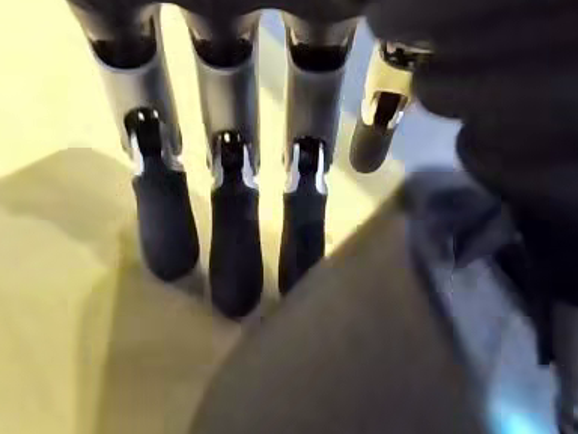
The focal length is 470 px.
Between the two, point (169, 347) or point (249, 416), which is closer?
point (249, 416)

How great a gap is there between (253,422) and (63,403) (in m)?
0.055

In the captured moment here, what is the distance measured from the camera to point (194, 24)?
8.8 centimetres

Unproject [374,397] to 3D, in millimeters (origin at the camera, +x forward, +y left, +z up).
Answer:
(100, -18, -39)

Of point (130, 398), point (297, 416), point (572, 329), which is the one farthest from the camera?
point (130, 398)

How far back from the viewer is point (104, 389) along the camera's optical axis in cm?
12.0

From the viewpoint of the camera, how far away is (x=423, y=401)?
0.325ft

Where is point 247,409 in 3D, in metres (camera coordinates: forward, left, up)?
(0.096, 0.009, -0.041)

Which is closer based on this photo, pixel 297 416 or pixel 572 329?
pixel 572 329

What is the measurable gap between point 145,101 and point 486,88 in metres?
0.073

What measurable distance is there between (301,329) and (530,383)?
0.047 metres

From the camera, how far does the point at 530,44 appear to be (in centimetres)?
5.1

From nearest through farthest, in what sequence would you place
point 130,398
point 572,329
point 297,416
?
point 572,329 → point 297,416 → point 130,398

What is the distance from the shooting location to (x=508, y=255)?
0.092 m

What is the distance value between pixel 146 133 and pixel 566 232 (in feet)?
0.279

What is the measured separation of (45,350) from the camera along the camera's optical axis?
117mm

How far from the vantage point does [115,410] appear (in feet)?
0.389

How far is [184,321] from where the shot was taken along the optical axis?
13.9 cm

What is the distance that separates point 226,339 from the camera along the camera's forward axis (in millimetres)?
141

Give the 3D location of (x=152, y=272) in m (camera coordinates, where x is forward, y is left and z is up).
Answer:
(0.136, 0.041, -0.016)

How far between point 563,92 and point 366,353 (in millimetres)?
68

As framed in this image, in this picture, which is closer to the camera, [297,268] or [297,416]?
[297,416]
